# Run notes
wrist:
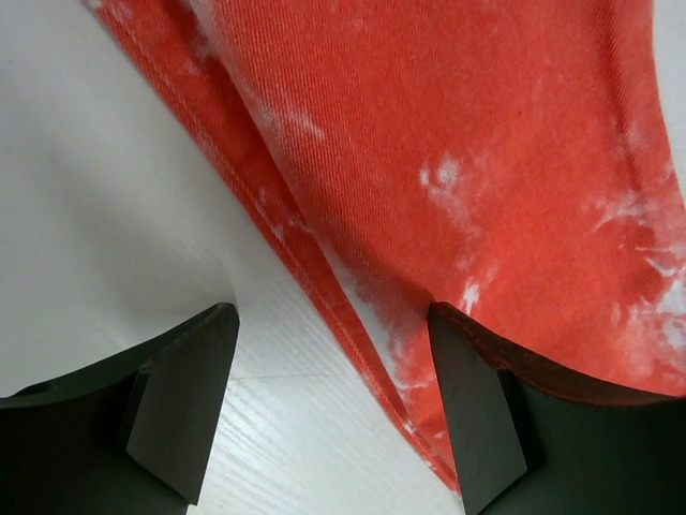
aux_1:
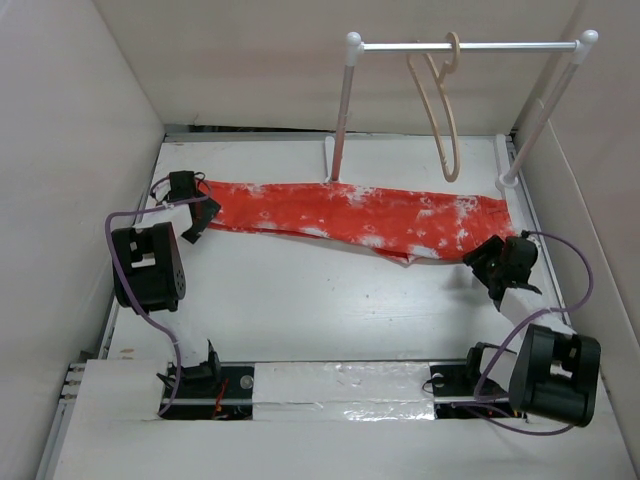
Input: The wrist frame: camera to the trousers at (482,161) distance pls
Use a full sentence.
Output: The photo places the trousers at (482,161) at a depth of 0.153m.
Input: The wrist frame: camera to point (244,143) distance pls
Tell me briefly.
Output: The camera is separated from point (244,143) by 0.130m.
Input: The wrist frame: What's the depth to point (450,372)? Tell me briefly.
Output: The scene depth at point (450,372) is 0.119m.
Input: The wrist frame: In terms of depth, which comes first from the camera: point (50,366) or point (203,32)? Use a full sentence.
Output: Comparing point (50,366) and point (203,32), the smaller distance from the camera belongs to point (203,32).
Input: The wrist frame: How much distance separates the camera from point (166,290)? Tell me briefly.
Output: The range from the camera to point (166,290) is 0.142m.
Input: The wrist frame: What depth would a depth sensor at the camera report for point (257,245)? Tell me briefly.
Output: The scene depth at point (257,245) is 0.146m.
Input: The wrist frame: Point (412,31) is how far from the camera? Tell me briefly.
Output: Point (412,31) appears at a camera distance of 0.131m.
